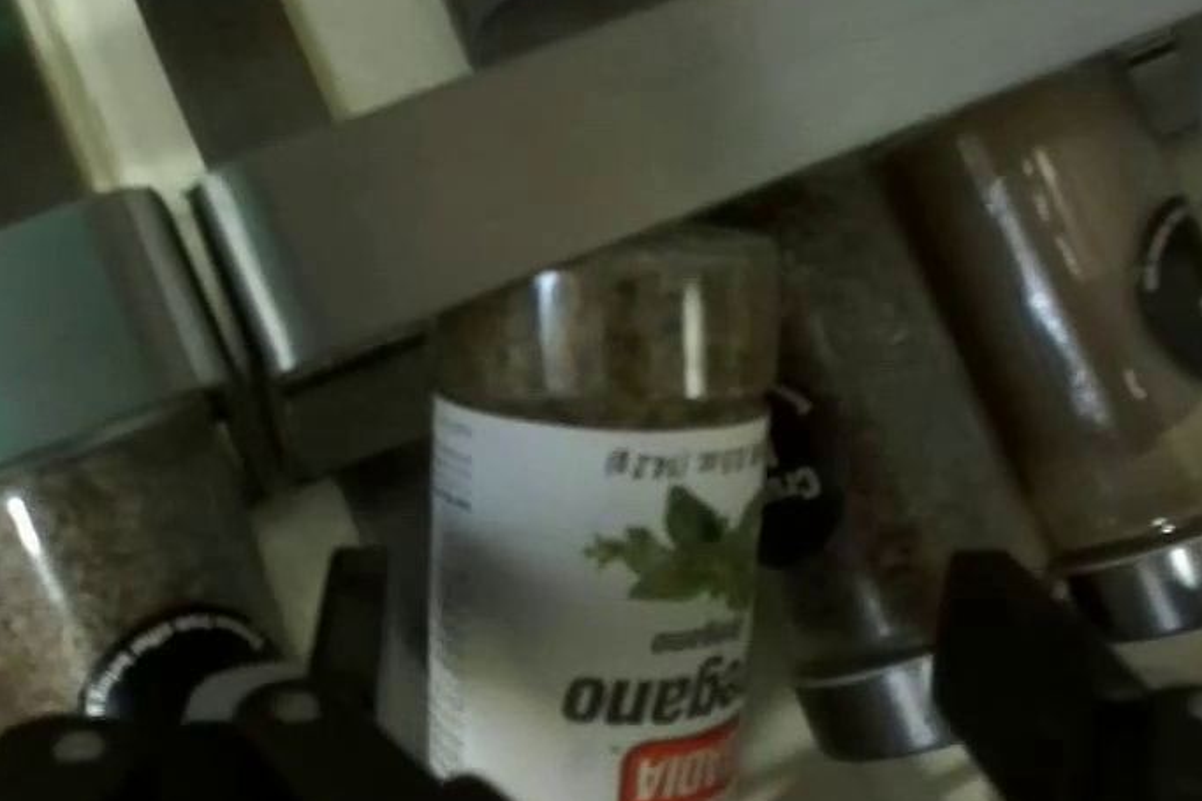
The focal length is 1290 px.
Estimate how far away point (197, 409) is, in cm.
17.2
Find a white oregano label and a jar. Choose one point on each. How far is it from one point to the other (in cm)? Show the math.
White oregano label: pixel (592, 518), depth ~ 15.4 cm
Jar: pixel (606, 363), depth ~ 15.0 cm
Gap in the image plane ~ 1.8 cm
Depth gap = 15.4 - 15.0 = 0.4 cm
Total distance = sqrt(gap in the image plane**2 + depth gap**2) = sqrt(1.8**2 + 0.4**2) = 1.8 cm
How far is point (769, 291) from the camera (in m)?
0.158
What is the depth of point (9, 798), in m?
0.105
